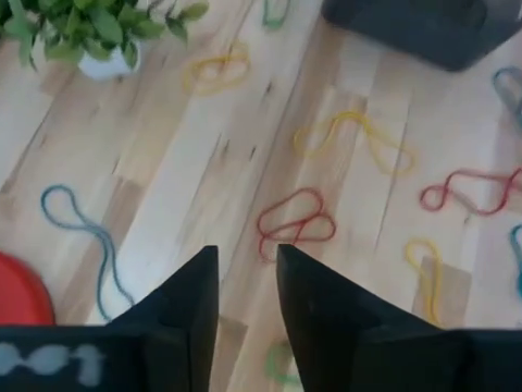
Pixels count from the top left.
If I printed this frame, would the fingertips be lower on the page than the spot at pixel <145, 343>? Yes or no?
No.
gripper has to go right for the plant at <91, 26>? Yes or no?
no
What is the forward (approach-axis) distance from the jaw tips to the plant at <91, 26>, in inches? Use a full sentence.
The fingertips would draw even with the plant at <91, 26> after a forward move of 7.5 in.
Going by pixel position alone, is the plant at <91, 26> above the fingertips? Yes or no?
Yes.
